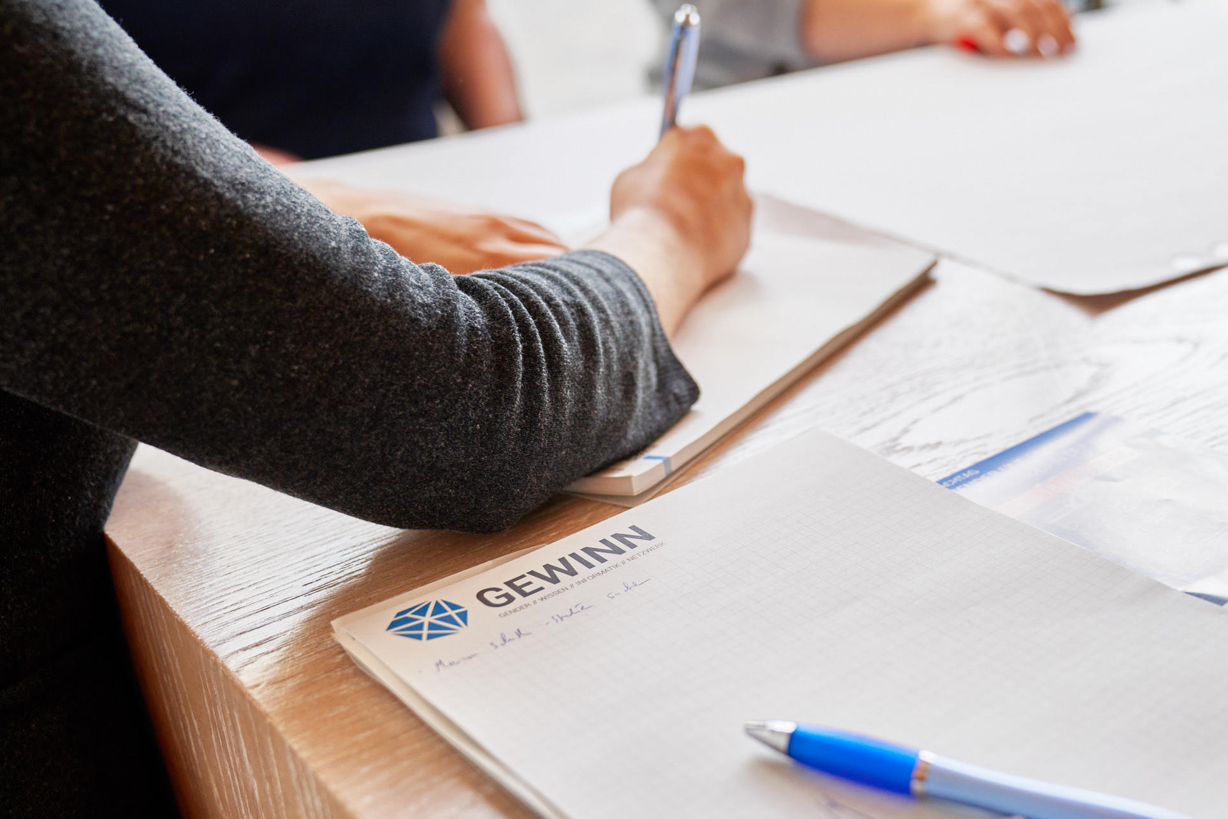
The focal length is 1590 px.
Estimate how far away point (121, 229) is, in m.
0.442
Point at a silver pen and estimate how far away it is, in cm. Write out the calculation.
Position in the image: (679, 62)
Opposite edges: (663, 136), (690, 4)
Size in the image = √((690 - 663)² + (136 - 4)²) = 135 px
Real size ≈ 6.7 cm
Distance = focal length × real size / size in the image = 1590 × 6.7 / 135 = 78.9 cm
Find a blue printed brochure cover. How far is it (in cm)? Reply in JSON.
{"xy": [1190, 514], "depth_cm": 54.0}
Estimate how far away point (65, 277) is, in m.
0.440
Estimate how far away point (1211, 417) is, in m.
0.608
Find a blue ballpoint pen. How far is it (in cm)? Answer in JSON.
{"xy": [1010, 800], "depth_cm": 41.4}
